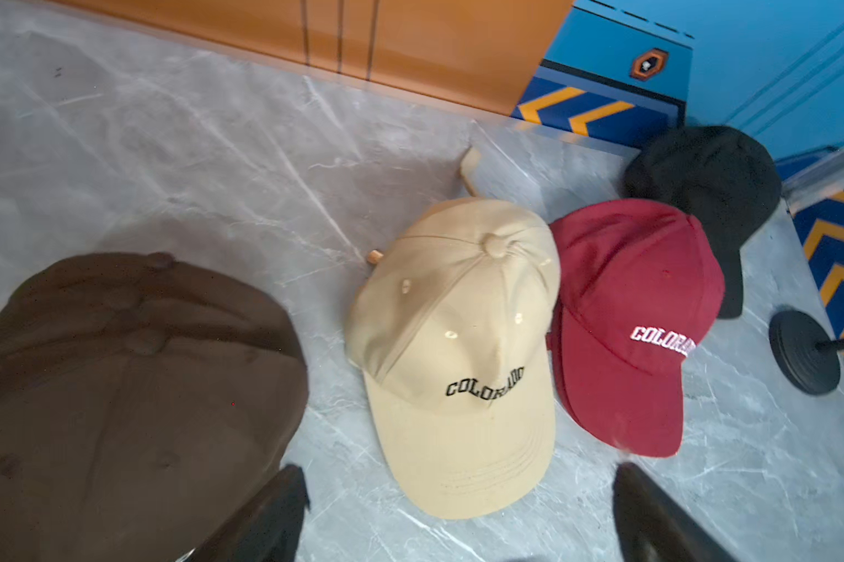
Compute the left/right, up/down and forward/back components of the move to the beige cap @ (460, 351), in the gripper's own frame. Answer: 0.1 cm left, 8.4 cm down and 15.9 cm forward
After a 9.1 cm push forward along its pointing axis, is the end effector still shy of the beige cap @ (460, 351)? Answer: yes
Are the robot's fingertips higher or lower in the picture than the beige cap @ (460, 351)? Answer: lower
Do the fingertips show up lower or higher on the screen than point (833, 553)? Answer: higher
